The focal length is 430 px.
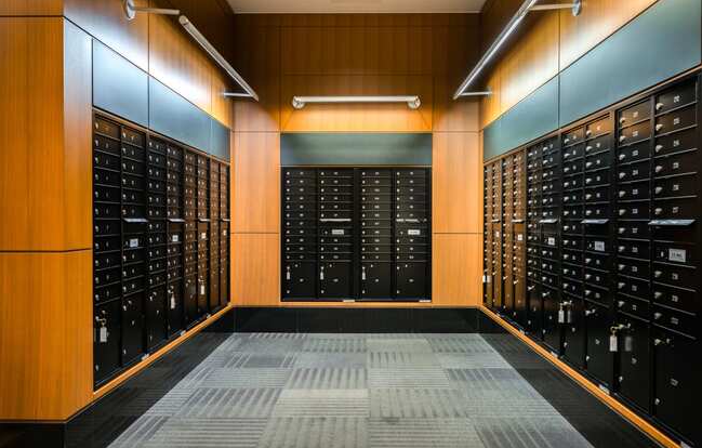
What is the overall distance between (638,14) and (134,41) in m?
3.01

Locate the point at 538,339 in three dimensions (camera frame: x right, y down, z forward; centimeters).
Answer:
(152, 94, 347)

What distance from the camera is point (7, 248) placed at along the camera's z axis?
2.17 metres

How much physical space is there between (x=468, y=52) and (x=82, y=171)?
457 cm

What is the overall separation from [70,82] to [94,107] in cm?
23

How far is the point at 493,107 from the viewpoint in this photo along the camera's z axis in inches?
186

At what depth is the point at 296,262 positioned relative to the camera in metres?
5.39

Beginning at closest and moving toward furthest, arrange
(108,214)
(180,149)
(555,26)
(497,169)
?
(108,214) < (555,26) < (180,149) < (497,169)

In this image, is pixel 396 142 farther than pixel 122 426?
Yes

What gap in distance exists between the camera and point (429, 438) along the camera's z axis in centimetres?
267

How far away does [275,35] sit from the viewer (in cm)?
533

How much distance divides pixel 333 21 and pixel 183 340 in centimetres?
405

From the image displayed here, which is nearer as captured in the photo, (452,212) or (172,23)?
(172,23)

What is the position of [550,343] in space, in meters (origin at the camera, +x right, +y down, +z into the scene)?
(1.51, 0.91, 3.25)

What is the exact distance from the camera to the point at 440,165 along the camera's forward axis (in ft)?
17.6

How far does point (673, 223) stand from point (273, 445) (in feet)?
7.96

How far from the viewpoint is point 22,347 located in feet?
7.11

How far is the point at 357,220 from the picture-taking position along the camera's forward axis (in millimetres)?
5387

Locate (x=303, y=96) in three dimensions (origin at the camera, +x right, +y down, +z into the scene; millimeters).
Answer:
(-577, -1540, 5180)

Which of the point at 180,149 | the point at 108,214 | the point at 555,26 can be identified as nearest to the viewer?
the point at 108,214

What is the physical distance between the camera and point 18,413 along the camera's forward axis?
2.17m

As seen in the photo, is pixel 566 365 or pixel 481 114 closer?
pixel 566 365

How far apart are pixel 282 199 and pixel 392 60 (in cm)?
221
